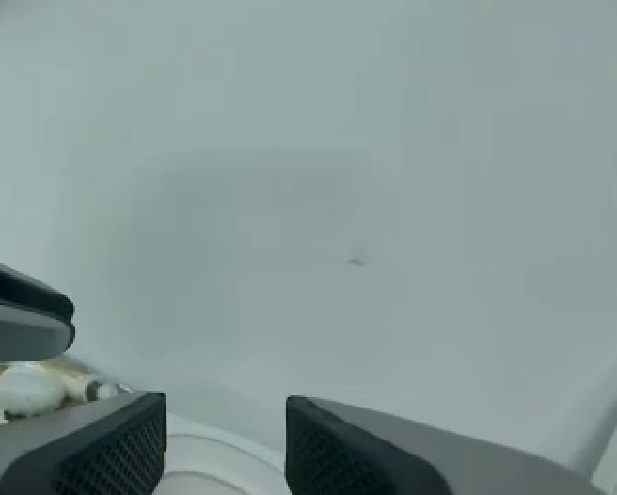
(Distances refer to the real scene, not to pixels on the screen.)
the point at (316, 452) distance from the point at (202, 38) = 75.9 centimeters.
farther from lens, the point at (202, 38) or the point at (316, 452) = The point at (202, 38).
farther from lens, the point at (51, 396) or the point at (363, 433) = The point at (51, 396).
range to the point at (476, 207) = 48.0 centimeters.
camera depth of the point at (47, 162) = 61.4 centimeters.
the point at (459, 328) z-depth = 48.1 centimeters.
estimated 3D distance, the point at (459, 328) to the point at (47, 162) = 112.3 centimeters.
